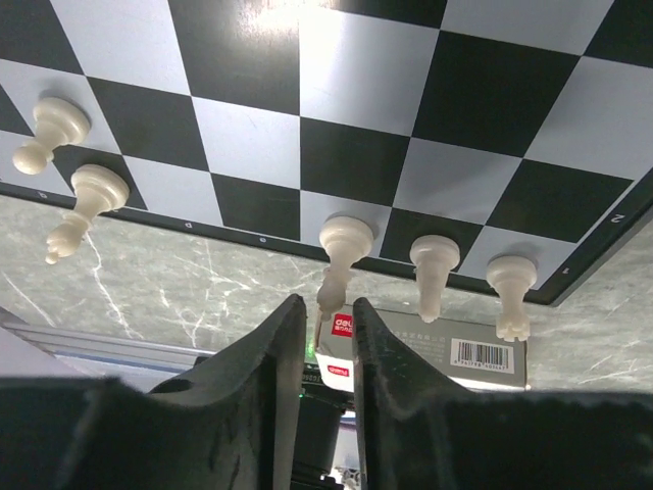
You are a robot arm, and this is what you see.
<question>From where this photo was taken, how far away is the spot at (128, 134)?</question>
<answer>14.5cm or so.</answer>
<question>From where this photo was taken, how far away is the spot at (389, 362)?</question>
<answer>8.5cm or so.</answer>
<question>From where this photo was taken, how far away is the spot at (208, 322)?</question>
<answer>32.1cm or so.</answer>
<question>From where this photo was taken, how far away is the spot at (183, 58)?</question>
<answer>11.6cm or so.</answer>
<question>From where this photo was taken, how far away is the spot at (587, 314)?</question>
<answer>20.8cm or so.</answer>
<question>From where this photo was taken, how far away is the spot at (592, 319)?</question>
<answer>20.9cm or so.</answer>
